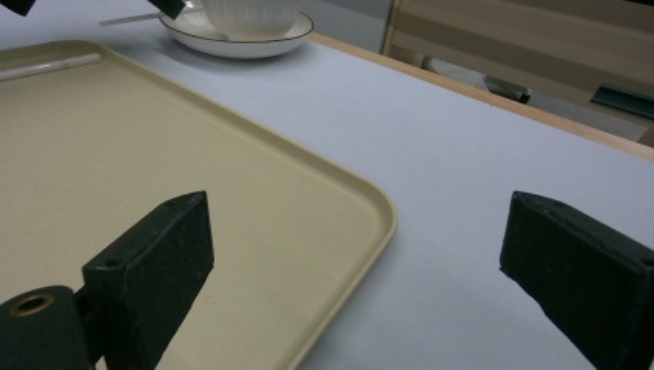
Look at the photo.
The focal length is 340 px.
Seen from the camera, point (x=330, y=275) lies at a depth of 0.177 m.
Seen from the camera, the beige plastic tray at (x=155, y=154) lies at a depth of 0.232 m.
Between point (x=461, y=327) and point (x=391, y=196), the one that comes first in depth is point (x=461, y=327).
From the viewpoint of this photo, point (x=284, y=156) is 0.244 m away.
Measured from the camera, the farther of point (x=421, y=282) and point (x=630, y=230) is point (x=630, y=230).
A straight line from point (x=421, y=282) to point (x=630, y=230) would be 0.173 m long.
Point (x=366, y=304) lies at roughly 0.168 m from the camera.
